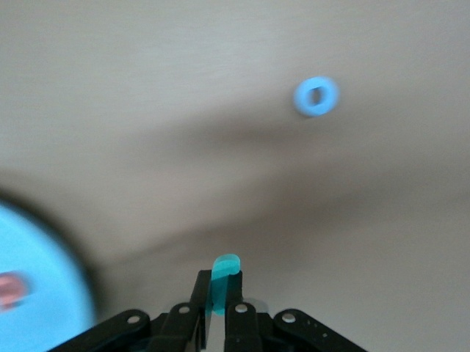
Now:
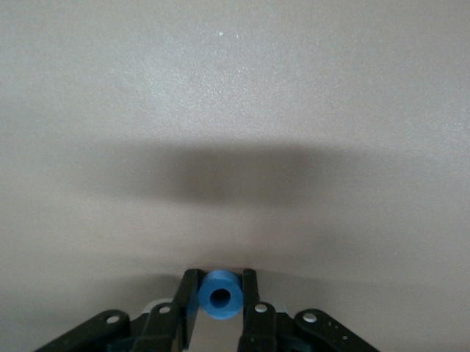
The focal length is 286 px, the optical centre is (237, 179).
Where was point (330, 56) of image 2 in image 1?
out of view
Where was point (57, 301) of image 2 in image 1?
[194, 155]
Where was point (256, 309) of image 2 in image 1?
on the gripper
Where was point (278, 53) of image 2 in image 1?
out of view
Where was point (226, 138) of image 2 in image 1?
out of view
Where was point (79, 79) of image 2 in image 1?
out of view
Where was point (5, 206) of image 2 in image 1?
[129, 95]
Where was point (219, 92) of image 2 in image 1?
out of view
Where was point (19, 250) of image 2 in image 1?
[152, 126]
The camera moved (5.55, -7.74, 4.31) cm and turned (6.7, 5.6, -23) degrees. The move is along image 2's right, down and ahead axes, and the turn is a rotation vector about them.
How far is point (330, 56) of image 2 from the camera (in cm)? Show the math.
In image 1: out of view, so can't triangulate
Depth ~ 13.8 cm
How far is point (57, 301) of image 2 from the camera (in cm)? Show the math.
In image 1: (194, 155)
Lens distortion: small
With the camera's turn undone = (194, 155) rotated by (-6.7, -5.6, 23) degrees = (172, 167)
Shift in y = 167 - 301 = -134 px
Pixels from centre = 167 - 179 = -12 px
Depth = (focal length * move down - pixels from centre * move ahead) / shift = (286 * (-7.74) - (-12) * 4.31) / (-134) = (-2213.64 - (-51.72)) / (-134) = -2161.92 / (-134) = 16.1 cm
